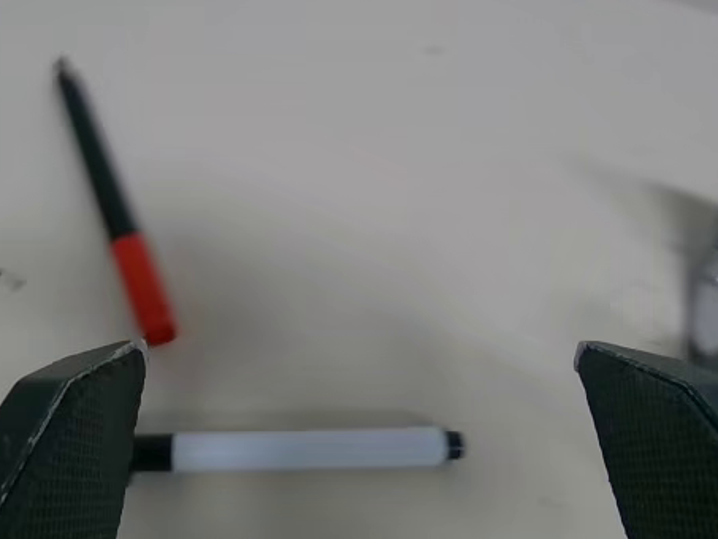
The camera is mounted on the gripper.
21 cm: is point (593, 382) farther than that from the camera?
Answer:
No.
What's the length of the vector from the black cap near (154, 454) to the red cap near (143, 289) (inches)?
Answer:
Approximately 1.9 in.
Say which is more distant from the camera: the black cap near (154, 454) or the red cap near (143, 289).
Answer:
The red cap.
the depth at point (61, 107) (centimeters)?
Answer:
Approximately 24.1 cm.
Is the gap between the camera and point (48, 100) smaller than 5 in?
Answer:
No.
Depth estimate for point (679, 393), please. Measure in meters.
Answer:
Approximately 0.077 m.
